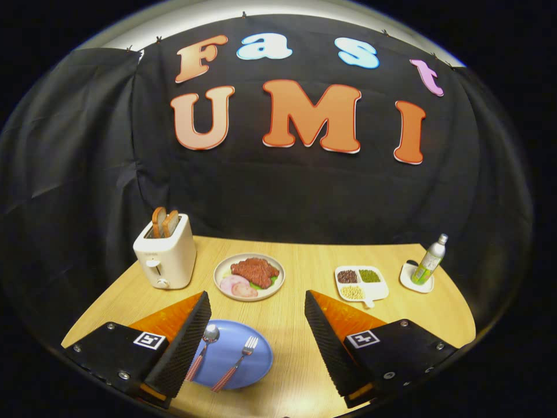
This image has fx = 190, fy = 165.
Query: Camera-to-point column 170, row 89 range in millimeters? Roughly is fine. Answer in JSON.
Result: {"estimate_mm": 567}
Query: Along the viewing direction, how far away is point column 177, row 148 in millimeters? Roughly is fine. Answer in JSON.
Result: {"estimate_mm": 692}
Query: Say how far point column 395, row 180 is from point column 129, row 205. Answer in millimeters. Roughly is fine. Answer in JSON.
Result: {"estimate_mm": 1186}
